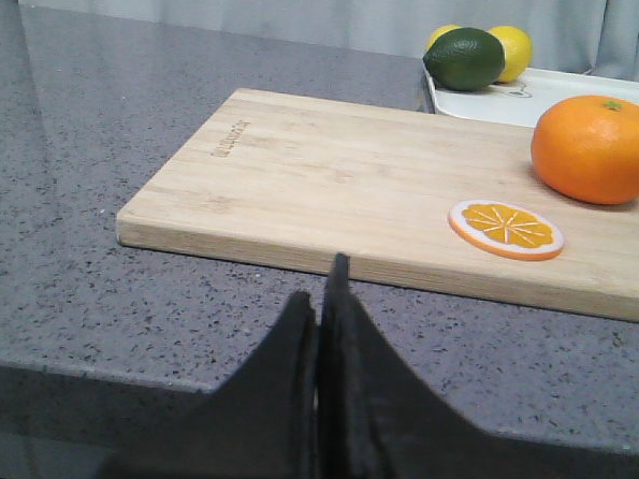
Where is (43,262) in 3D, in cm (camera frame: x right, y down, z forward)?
(-12.6, 1.0, 24.6)

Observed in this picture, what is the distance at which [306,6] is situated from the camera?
0.72 metres

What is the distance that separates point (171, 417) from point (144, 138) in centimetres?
24.4

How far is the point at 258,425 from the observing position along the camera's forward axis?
0.07 metres

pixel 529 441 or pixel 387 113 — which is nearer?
pixel 529 441

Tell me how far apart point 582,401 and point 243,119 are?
28.7 cm

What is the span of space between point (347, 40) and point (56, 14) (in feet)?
1.35

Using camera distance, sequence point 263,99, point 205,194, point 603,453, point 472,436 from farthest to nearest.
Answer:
point 263,99 → point 205,194 → point 603,453 → point 472,436

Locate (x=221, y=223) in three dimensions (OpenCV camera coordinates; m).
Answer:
(-0.048, -0.008, 0.259)

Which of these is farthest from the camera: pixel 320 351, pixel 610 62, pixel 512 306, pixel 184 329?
pixel 610 62

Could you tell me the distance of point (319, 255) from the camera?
0.827ft

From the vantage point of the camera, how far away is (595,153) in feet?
0.99

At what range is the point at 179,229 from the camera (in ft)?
0.83

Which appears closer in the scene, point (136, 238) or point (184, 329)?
point (184, 329)

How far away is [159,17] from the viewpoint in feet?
2.48

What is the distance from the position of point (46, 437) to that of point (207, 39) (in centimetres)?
60.5

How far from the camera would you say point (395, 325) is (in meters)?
0.23

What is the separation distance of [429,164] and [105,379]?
241 mm

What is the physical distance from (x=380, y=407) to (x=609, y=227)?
0.918 feet

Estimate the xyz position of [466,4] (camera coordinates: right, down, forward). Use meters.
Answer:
(0.200, -0.318, 0.700)

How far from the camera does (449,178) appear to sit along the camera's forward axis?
0.34m

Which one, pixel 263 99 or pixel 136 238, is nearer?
pixel 136 238

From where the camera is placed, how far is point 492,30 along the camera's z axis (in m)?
0.63
